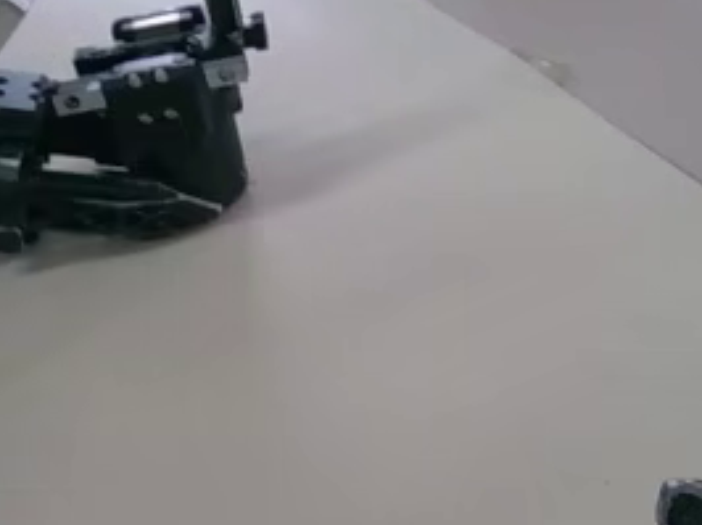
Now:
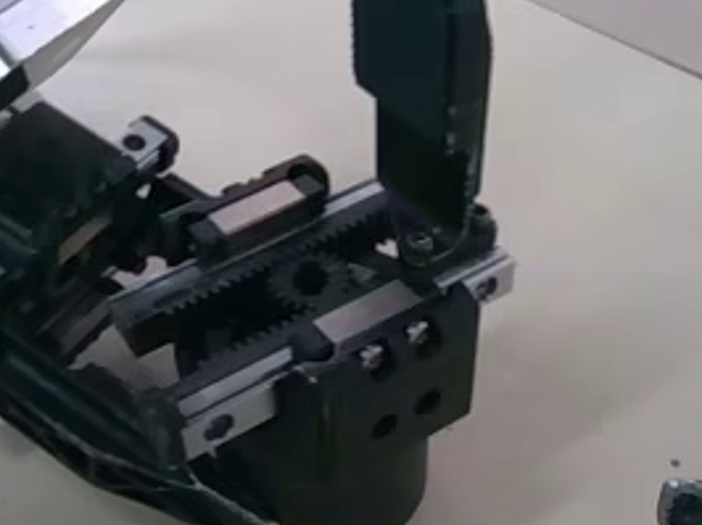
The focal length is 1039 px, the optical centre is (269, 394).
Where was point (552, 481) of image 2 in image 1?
out of view
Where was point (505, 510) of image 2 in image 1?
out of view
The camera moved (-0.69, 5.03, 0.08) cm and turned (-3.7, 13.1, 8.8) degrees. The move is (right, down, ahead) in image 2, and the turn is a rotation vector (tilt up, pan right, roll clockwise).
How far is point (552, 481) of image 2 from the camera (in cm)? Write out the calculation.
Same point in image 1: out of view, so can't triangulate
Depth by eye ≈ 22.6 cm
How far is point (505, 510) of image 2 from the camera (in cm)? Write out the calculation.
Same point in image 1: out of view, so can't triangulate
Depth by eye ≈ 22.3 cm
